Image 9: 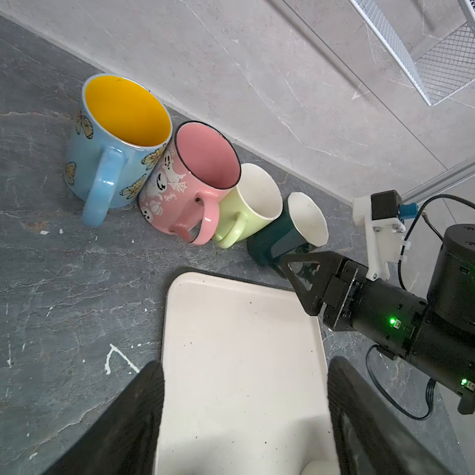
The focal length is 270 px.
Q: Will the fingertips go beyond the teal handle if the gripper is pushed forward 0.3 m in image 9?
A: Yes.
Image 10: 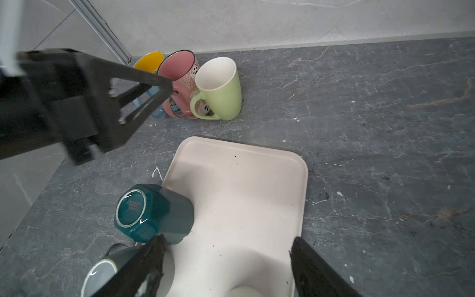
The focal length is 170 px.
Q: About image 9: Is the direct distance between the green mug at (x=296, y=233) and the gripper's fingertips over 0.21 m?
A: Yes.
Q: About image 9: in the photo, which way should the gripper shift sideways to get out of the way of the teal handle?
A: Right.
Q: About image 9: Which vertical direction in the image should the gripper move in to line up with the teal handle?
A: Up.
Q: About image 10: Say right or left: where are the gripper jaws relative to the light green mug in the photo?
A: Right.
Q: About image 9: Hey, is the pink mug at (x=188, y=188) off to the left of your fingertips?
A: Yes.
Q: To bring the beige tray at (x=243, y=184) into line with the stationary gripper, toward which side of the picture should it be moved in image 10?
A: Left.
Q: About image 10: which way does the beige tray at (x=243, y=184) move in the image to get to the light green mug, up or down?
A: Up.
